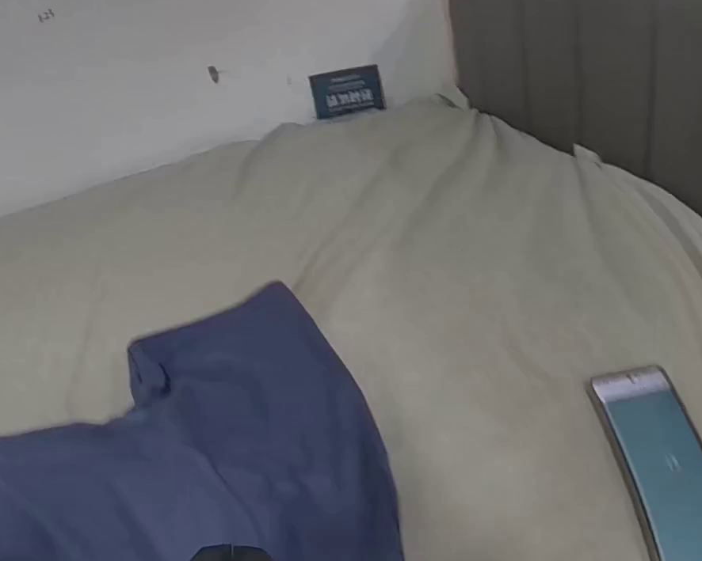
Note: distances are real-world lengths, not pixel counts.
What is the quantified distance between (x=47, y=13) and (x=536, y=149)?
1075 millimetres

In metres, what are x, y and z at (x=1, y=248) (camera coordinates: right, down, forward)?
(-0.704, -0.095, 0.732)

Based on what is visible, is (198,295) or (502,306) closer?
(502,306)

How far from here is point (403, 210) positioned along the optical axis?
55.9cm

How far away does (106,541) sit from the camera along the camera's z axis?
23.1cm

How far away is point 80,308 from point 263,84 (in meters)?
0.775

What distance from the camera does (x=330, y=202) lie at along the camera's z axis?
0.614m

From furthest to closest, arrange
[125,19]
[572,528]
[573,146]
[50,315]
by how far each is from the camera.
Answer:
[125,19]
[573,146]
[50,315]
[572,528]

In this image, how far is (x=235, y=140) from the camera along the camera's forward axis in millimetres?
1093

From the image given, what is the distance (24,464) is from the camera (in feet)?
0.920

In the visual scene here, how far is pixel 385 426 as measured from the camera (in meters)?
0.313

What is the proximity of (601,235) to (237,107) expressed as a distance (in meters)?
0.885

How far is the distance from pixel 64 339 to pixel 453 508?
0.439 m

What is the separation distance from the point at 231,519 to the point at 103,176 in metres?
1.064

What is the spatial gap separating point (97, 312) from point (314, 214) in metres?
0.302

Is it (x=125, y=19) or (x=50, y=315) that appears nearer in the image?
(x=50, y=315)

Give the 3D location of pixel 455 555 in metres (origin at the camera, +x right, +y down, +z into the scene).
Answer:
(0.071, 0.156, 0.232)

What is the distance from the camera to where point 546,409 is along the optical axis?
12.24 inches

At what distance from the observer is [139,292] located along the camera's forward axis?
497mm

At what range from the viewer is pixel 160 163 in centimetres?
106.6

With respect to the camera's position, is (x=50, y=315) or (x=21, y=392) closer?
(x=21, y=392)

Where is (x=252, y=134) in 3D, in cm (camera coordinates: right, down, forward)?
(-23.3, -37.5, 110.0)

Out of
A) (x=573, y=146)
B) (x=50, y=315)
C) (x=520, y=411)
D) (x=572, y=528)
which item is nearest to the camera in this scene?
(x=572, y=528)
